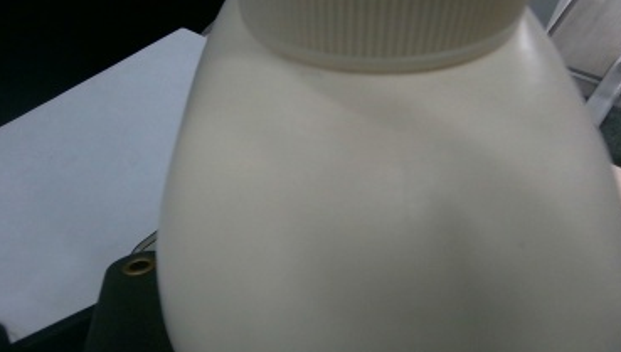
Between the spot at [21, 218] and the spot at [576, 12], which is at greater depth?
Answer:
Between the spot at [21, 218] and the spot at [576, 12], the object deeper in the scene is the spot at [576, 12].
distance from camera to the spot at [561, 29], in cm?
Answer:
From the lens, the spot at [561, 29] is about 147.1 centimetres away.
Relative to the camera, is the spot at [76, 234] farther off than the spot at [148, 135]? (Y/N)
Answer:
N
